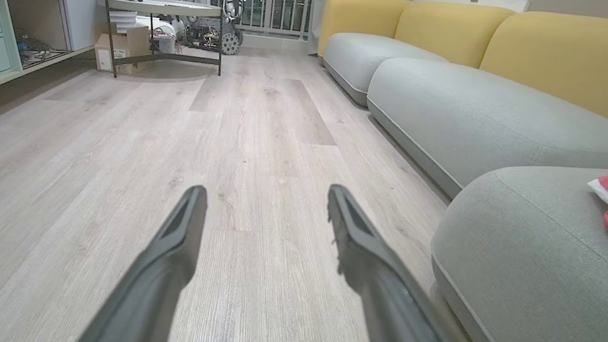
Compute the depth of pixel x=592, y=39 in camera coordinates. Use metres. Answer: 1.226 metres
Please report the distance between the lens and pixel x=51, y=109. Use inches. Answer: 52.8 inches
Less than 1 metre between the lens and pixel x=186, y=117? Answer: Nope
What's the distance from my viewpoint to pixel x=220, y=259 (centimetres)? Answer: 74.9 centimetres
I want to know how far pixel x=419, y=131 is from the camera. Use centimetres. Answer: 127.3 centimetres
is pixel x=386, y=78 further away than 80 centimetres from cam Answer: Yep
